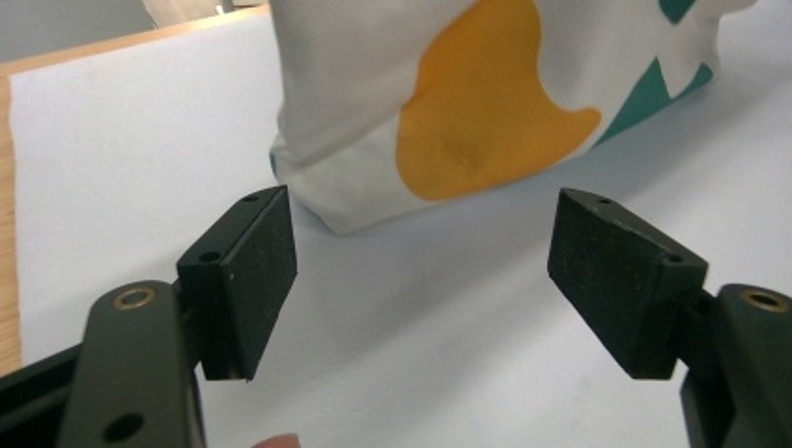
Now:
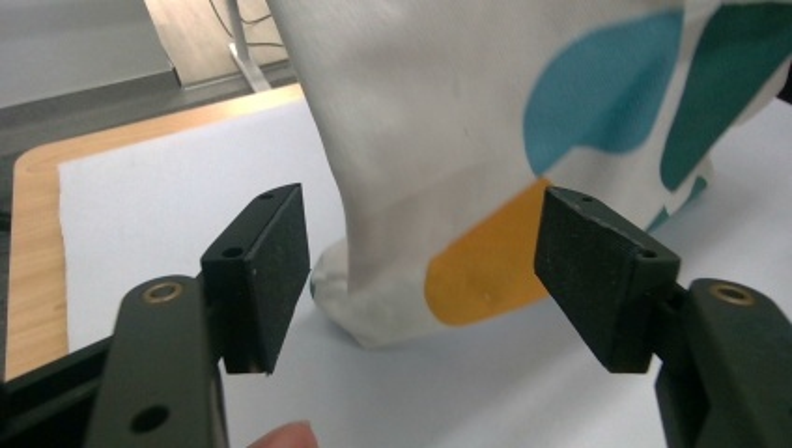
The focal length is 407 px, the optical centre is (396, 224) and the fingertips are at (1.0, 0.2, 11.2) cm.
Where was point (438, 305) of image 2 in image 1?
[411, 175]
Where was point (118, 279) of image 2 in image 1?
[73, 179]
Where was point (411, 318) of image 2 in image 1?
[384, 193]
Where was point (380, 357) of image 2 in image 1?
[353, 244]
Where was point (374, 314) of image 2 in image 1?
[342, 189]
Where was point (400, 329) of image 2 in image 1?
[373, 207]
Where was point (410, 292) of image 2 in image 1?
[379, 160]
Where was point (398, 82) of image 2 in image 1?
out of view
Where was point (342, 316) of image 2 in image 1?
[307, 193]
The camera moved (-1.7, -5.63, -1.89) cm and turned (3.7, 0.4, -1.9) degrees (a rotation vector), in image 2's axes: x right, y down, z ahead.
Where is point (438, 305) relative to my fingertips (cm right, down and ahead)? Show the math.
In image 1: (411, 175)
Lens distortion: small
With the camera's turn undone = (411, 175) rotated by (-3.7, -0.4, 1.9) degrees = (409, 202)
Parallax in y = 202 - 305 = -103 px
Pixels from centre = 202 - 224 = -22 px
Depth = (focal length · move down - pixels from centre · move ahead) / parallax = (407 · (-5.63) - (-22) · (-1.89)) / (-103) = (-2291.41 - 41.58) / (-103) = -2332.99 / (-103) = 22.7 cm
Right of the camera = (x - centre x) · depth / focal length = (438 - 396) · 22.7 / 407 = 2.3 cm
Down from the camera = (y - centre y) · depth / focal length = (305 - 224) · 22.7 / 407 = 4.5 cm
Offset = (right, down, depth) - fingertips = (2.3, 4.5, 22.7) - (1.0, 0.2, 11.2) = (1.3, 4.3, 11.5) cm
Between the fingers? no
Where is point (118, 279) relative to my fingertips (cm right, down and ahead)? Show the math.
In image 1: (73, 179)
Lens distortion: small
With the camera's turn undone = (73, 179) rotated by (-3.7, -0.4, 1.9) degrees = (72, 195)
Parallax in y = 195 - 279 = -84 px
Pixels from centre = 195 - 224 = -29 px
Depth = (focal length · move down - pixels from centre · move ahead) / parallax = (407 · (-5.63) - (-29) · (-1.89)) / (-84) = (-2291.41 - 54.81) / (-84) = -2346.22 / (-84) = 27.9 cm
Right of the camera = (x - centre x) · depth / focal length = (118 - 396) · 27.9 / 407 = -19.1 cm
Down from the camera = (y - centre y) · depth / focal length = (279 - 224) · 27.9 / 407 = 3.8 cm
Offset = (right, down, depth) - fingertips = (-19.1, 3.8, 27.9) - (1.0, 0.2, 11.2) = (-20.1, 3.6, 16.7) cm
Between the fingers? no
